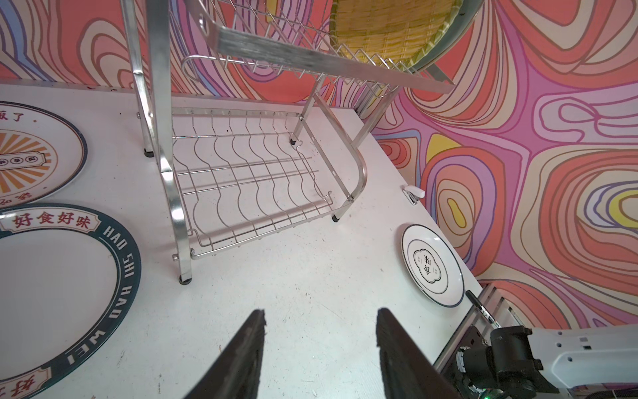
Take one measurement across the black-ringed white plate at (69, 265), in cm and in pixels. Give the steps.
Actual size ≈ 18.4 cm
Edges: (70, 204), (70, 372)
Size in the image = 372 - 204 = 168 px
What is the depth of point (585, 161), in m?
0.493
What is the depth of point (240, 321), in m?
0.328
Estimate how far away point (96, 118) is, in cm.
39.4
